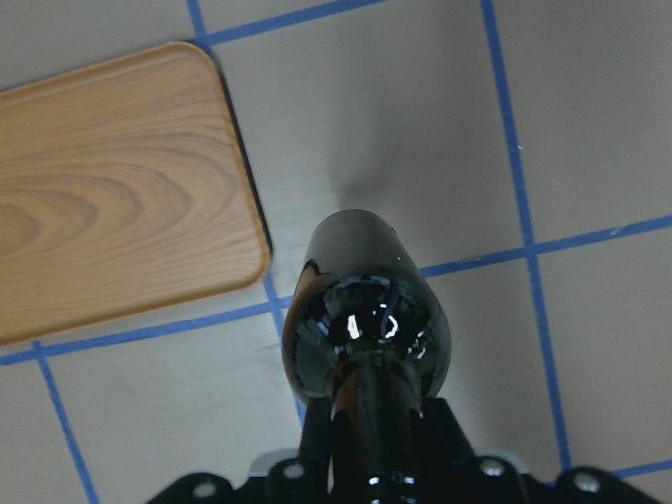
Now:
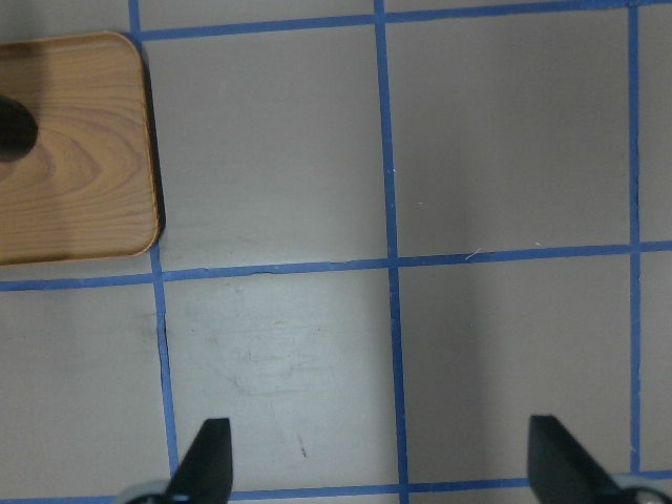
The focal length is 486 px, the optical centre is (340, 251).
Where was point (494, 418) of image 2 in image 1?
out of view
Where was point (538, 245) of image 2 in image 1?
out of view
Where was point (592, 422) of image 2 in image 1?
out of view
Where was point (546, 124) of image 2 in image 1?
out of view
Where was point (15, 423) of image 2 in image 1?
hidden
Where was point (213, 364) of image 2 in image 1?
hidden
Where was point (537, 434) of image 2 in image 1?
on the gripper
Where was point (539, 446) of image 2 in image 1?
on the gripper
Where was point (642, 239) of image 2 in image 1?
out of view
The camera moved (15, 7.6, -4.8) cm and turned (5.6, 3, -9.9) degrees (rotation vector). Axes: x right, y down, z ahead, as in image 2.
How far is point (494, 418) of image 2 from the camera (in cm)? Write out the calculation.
Match in image 1: out of view, so can't triangulate
Depth by eye ≈ 50.2 cm
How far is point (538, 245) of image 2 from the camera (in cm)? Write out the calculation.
Match in image 1: out of view, so can't triangulate
Depth by eye ≈ 48.7 cm
